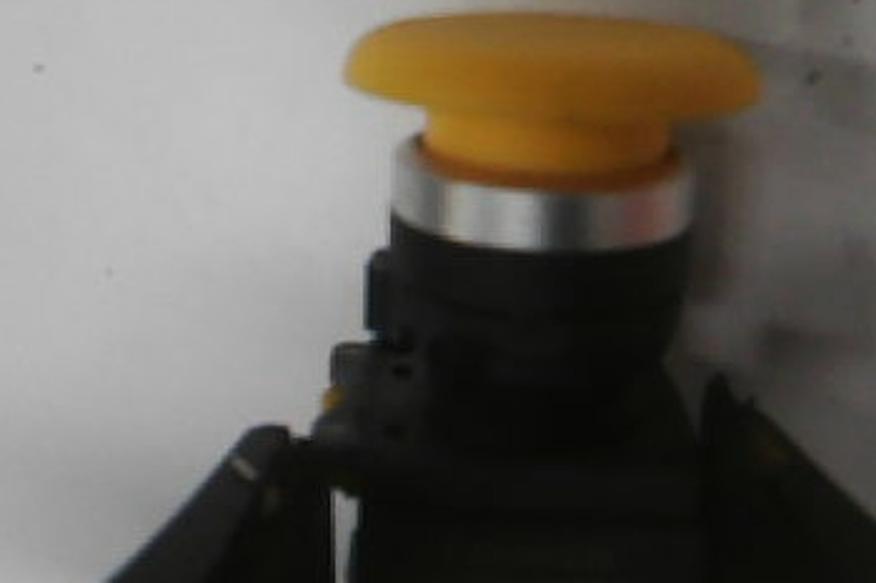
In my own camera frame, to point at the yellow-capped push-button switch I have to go up.
